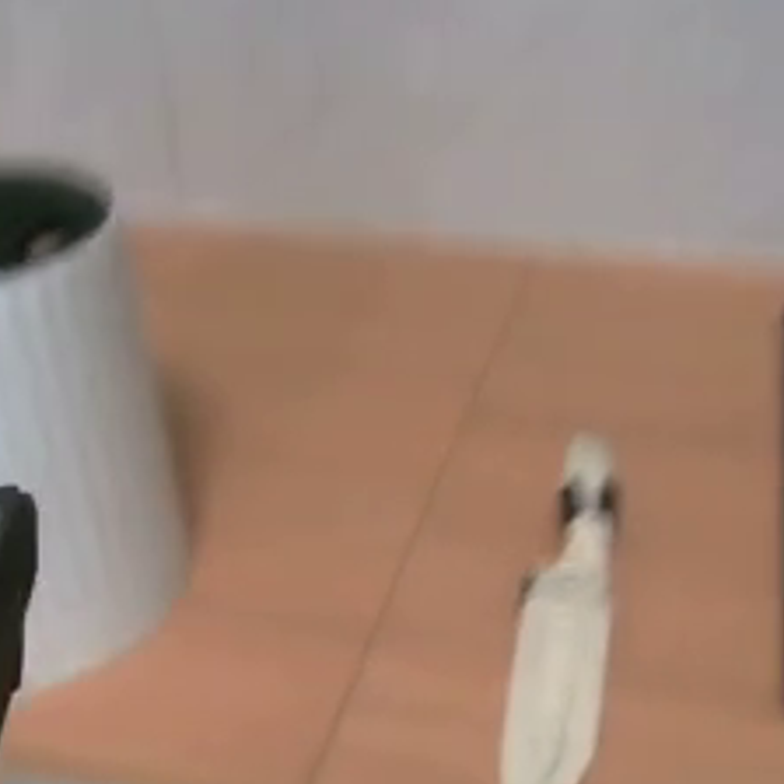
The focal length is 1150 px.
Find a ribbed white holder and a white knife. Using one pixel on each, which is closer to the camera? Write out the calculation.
Ribbed white holder: pixel (12, 278), depth ≈ 42.8 cm
White knife: pixel (554, 698), depth ≈ 49.1 cm
Depths: 42.8 < 49.1
Answer: ribbed white holder
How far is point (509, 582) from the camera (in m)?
0.570
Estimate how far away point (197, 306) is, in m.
0.825
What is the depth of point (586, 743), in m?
0.475
